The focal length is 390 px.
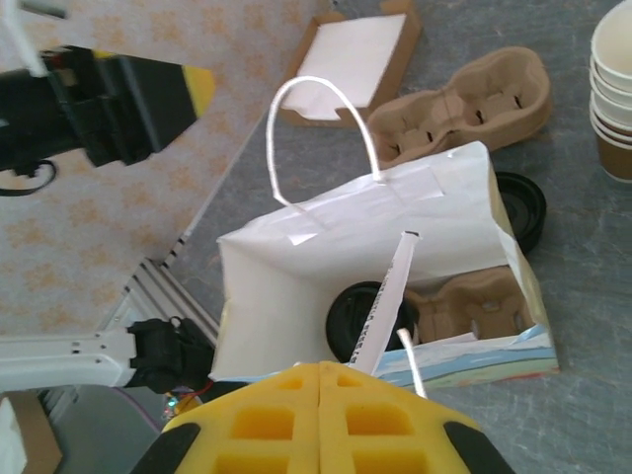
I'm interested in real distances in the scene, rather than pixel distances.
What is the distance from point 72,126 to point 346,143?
452mm

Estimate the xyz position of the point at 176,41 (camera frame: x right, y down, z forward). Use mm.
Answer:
(-259, -345, 689)

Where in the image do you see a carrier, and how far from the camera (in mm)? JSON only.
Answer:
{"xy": [464, 306], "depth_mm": 436}

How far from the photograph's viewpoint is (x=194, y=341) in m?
0.603

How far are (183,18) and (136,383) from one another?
607 mm

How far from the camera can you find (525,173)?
0.471 m

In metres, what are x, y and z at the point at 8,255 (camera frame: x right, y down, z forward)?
(-0.522, 0.036, 0.640)

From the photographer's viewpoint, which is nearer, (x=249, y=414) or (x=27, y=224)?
(x=249, y=414)

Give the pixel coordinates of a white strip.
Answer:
(387, 296)

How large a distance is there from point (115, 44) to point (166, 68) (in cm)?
49.7

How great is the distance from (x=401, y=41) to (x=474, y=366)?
0.507 m

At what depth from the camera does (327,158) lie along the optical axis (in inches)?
25.68

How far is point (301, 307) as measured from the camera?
0.379 metres

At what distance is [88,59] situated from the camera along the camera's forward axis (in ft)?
0.795

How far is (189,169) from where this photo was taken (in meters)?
0.809

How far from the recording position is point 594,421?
356 mm

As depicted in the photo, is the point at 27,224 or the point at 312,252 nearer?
the point at 312,252

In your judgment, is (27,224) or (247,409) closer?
(247,409)

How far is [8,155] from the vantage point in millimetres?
237
